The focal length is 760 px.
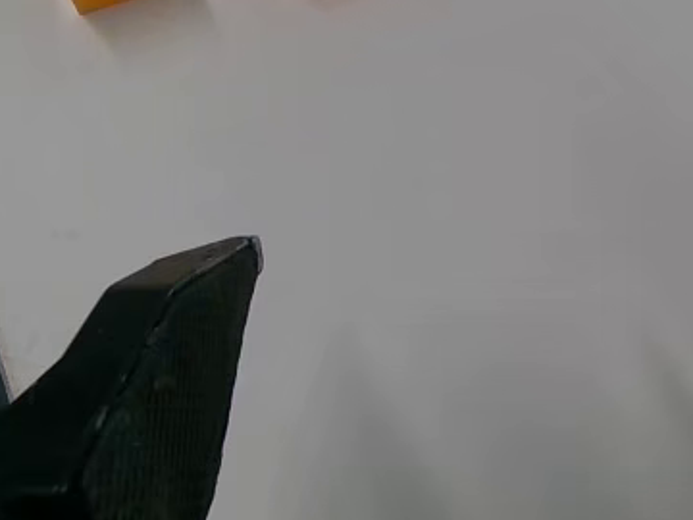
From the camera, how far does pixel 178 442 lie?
0.077 metres

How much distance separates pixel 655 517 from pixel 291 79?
15.2cm

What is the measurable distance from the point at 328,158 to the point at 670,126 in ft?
0.336

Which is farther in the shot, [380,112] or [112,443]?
[380,112]

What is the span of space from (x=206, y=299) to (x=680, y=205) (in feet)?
0.540

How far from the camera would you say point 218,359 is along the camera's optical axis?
3.50 inches

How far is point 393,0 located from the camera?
23.2cm

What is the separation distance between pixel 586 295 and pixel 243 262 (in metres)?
0.125

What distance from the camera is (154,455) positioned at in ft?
0.235

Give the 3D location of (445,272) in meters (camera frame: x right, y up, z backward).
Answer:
(0.026, -0.003, -0.201)

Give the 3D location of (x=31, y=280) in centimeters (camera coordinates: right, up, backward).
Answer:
(-8.0, -0.5, -20.6)

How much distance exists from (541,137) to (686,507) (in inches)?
4.12

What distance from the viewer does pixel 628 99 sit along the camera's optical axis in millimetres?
218

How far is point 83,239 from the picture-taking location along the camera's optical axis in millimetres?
209

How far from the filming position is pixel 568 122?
21.6 cm

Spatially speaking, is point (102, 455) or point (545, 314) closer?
point (102, 455)

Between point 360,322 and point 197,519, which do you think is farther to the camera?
point 360,322

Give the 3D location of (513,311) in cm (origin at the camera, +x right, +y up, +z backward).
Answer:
(4.4, -1.3, -19.6)

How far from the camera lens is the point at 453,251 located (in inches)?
7.98

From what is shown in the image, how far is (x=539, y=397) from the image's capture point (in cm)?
18.7

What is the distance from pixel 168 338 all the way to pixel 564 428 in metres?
0.134
